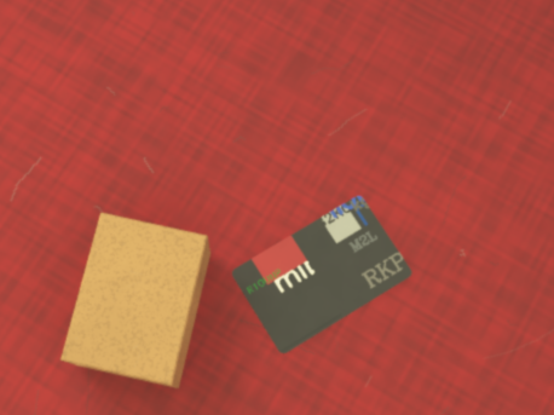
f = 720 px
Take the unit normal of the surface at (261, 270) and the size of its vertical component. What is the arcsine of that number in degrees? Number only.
90
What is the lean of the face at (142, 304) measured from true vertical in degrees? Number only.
90
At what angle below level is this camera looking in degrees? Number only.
73
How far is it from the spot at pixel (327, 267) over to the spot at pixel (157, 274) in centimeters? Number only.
10
